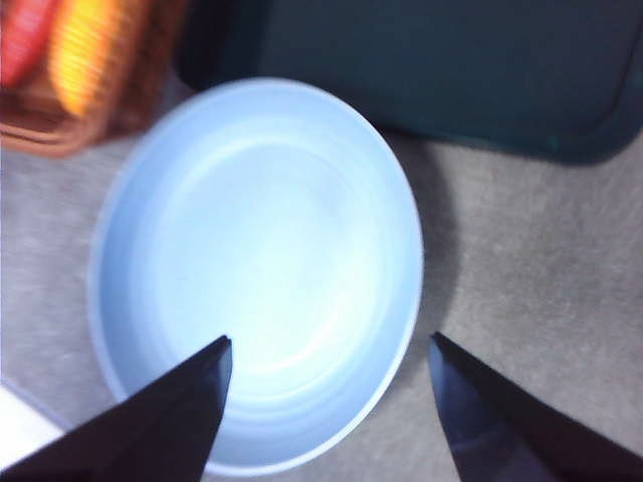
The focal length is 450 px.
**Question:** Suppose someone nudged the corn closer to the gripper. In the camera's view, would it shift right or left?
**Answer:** right

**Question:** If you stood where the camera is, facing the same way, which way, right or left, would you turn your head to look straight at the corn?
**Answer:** left

